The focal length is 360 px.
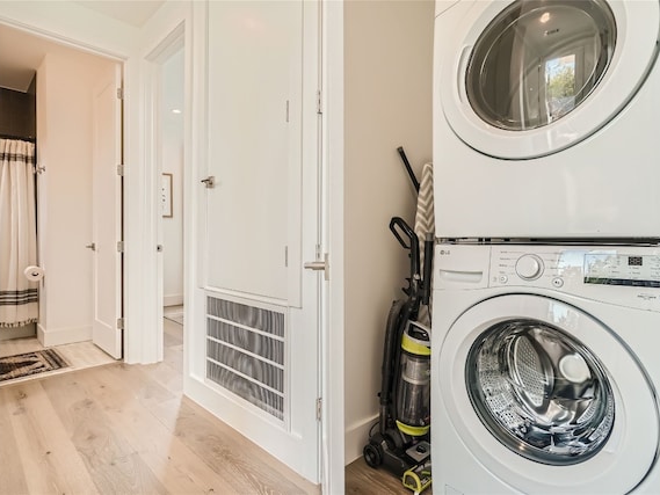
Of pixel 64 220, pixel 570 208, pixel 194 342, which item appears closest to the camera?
pixel 570 208

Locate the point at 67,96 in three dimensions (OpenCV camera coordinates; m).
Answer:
(-2.21, -1.27, 3.14)

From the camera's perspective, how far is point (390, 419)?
1.51 meters

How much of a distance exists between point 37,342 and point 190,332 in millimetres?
2122

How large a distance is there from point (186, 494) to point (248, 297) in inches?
29.9

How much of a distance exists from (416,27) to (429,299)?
137cm

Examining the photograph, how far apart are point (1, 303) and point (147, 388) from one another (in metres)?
1.99

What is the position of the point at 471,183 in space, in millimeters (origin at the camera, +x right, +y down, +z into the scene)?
(451, -203, 1133)

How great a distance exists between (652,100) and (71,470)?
2.22 meters

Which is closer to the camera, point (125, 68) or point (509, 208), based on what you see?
point (509, 208)

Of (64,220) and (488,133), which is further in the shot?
(64,220)

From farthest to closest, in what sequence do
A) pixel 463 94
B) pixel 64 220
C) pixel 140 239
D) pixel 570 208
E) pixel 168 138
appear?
1. pixel 168 138
2. pixel 64 220
3. pixel 140 239
4. pixel 463 94
5. pixel 570 208

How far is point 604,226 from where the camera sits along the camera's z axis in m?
0.89

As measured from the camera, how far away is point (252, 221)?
1663mm

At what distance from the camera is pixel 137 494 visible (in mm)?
1299

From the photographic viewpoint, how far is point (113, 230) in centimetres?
278

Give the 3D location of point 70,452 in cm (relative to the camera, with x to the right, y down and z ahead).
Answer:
(-109, 86, 156)

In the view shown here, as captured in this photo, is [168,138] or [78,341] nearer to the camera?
[78,341]

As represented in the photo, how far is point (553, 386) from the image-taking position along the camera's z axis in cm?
103

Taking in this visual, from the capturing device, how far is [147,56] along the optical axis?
2566 millimetres

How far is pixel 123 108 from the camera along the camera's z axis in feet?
8.73

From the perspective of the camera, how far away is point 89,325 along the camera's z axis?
3.28 metres

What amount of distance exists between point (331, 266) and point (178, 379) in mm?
1902
